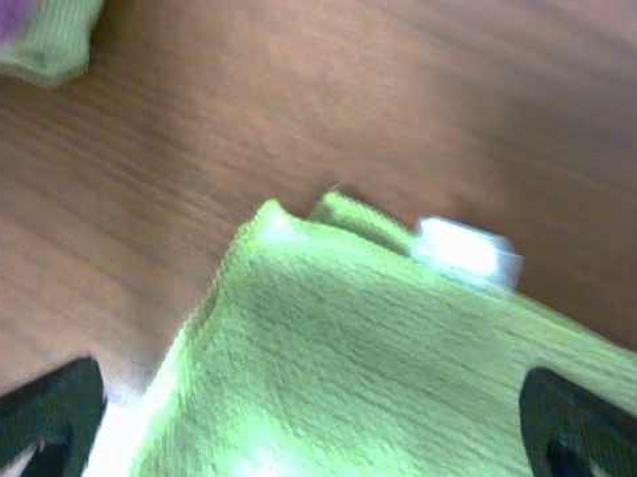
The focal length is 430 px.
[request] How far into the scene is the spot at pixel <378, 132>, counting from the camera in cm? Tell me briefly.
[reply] Roughly 15.8 cm.
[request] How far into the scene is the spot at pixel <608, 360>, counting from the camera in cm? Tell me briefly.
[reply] Roughly 14.4 cm.
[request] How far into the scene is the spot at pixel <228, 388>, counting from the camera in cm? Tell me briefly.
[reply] Roughly 13.8 cm.
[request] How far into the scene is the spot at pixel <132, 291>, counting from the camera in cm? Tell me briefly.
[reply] Roughly 14.6 cm.
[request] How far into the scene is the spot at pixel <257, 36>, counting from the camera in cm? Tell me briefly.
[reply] Roughly 16.4 cm.
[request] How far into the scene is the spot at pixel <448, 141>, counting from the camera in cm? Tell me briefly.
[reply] Roughly 15.7 cm.
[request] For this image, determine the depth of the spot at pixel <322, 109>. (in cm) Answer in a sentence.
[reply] It's 15.9 cm away.
